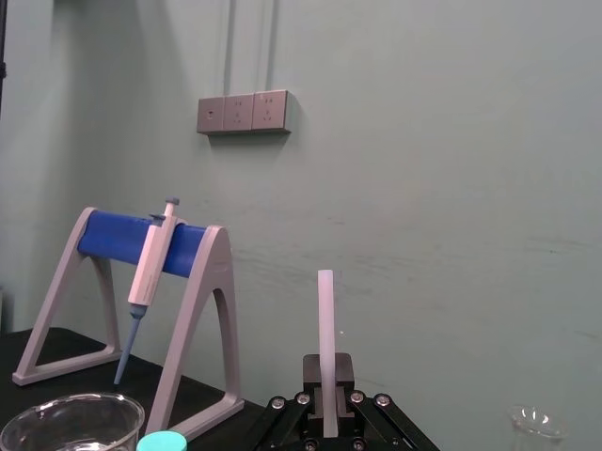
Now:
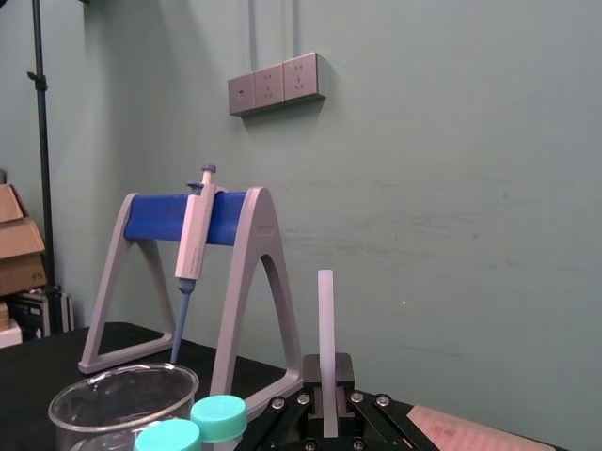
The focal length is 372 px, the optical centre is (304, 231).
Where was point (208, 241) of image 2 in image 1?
[163, 270]
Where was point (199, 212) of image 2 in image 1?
[159, 243]
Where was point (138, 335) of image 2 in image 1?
[79, 346]
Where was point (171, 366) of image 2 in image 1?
[121, 397]
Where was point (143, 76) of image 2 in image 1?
[111, 77]
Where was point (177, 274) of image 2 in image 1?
[130, 300]
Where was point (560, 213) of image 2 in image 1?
[480, 269]
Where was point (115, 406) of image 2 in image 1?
[61, 432]
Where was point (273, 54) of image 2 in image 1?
[245, 82]
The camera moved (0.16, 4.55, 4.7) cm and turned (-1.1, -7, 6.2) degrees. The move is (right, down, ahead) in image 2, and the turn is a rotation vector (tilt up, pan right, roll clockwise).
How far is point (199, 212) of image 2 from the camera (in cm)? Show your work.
Same point in image 1: (159, 243)
Lens distortion: small
Without the rotation = (159, 243) rotated by (1.1, 7, -6.2) degrees = (211, 248)
Parallax in y = 248 - 212 = 36 px
Pixels from centre = 248 - 231 = 17 px
Depth = (focal length * move down - pixels from centre * move ahead) / parallax = (372 * 4.55 - 17 * 4.7) / 36 = (1692.6 - 79.9) / 36 = 1612.7 / 36 = 44.8 cm
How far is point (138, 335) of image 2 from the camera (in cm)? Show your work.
Same point in image 1: (79, 346)
Lens distortion: small
Without the rotation = (79, 346) rotated by (1.1, 7, -6.2) degrees = (150, 351)
Parallax in y = 351 - 335 = 16 px
Pixels from centre = 351 - 231 = 120 px
Depth = (focal length * move down - pixels from centre * move ahead) / parallax = (372 * 4.55 - 120 * 4.7) / 16 = (1692.6 - 564) / 16 = 1128.6 / 16 = 70.5 cm
